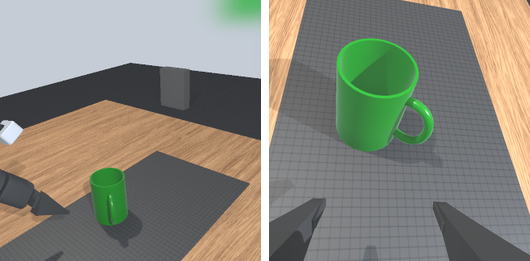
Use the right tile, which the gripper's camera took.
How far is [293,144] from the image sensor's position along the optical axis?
265 mm

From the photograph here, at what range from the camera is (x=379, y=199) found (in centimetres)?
25.6

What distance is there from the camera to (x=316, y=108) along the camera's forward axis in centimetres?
29.7

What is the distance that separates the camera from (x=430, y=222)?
256 millimetres

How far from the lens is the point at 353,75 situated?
10.42 inches

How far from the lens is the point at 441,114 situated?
0.341 metres

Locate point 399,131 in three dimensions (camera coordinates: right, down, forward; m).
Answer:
(0.000, 0.002, 0.273)

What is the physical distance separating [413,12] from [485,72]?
7.23 inches

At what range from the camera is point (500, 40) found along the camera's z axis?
48.0 centimetres

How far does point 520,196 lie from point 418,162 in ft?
0.446

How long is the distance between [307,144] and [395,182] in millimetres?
110

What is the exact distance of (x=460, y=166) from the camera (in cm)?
30.2

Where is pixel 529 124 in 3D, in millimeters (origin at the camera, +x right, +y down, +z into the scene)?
(201, -10, 372)

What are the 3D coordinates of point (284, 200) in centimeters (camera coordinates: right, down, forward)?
(-11.6, 7.1, 23.2)

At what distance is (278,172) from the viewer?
0.805ft
